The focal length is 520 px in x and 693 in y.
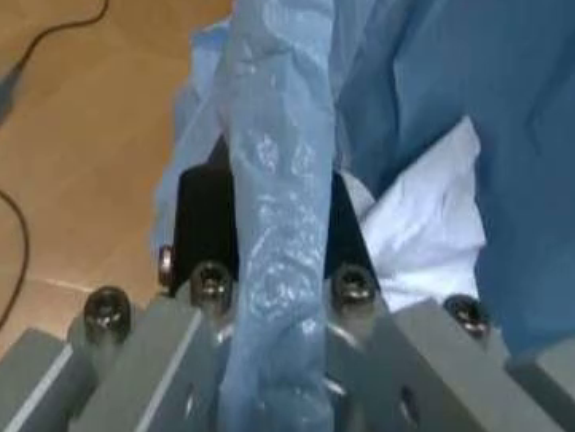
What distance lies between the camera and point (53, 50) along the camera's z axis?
985 mm

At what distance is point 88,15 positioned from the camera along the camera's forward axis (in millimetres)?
1032

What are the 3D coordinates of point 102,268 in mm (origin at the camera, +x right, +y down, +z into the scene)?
(-332, 73, 902)

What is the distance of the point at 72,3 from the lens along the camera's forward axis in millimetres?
1027

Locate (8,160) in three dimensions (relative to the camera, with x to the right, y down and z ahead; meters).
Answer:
(-0.518, -0.075, 0.896)

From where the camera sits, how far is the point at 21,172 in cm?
89.8

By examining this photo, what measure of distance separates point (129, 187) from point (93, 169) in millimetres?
75

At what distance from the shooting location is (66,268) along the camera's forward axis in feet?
2.887

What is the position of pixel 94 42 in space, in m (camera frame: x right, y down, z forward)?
(-0.402, -0.271, 1.020)

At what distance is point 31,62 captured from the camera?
0.960 metres

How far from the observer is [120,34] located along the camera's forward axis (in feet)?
3.426

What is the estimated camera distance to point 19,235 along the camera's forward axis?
86.7cm

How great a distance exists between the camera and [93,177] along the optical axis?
941 mm
